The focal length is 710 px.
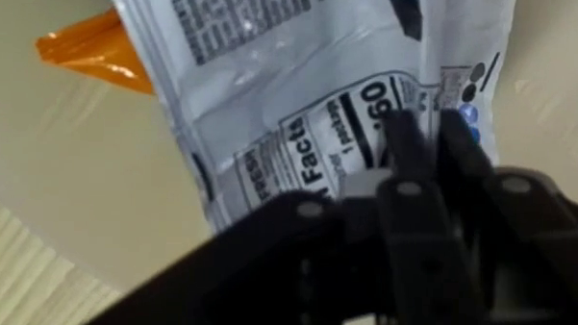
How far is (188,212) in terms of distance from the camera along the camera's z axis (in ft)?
0.673

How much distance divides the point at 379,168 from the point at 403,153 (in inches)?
0.45

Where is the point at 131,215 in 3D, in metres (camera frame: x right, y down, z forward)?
(-0.043, 0.014, 0.194)

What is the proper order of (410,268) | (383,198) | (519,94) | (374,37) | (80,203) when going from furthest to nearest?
(519,94) → (80,203) → (374,37) → (383,198) → (410,268)

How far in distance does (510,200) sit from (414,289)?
39mm

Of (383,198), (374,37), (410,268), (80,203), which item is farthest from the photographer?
(80,203)

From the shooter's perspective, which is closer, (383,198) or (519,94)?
(383,198)

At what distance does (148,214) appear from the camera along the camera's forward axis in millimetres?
197

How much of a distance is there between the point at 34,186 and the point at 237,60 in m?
0.063

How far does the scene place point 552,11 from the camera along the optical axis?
228 mm

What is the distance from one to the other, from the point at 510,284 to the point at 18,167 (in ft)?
0.390

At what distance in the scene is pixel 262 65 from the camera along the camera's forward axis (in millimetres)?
156

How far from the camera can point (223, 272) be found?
107 millimetres

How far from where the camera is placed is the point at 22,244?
0.276m

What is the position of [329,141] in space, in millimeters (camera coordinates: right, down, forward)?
(9, -5, 159)

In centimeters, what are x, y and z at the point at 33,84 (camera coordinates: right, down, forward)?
(-6.7, -2.1, 18.5)

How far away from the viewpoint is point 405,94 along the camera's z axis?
156 millimetres

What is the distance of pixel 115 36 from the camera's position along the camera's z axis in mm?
170

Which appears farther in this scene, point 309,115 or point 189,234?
point 189,234

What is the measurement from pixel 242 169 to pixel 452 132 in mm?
48

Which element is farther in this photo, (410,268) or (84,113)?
(84,113)

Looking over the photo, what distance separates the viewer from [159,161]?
0.680ft

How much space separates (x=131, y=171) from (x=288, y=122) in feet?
0.201
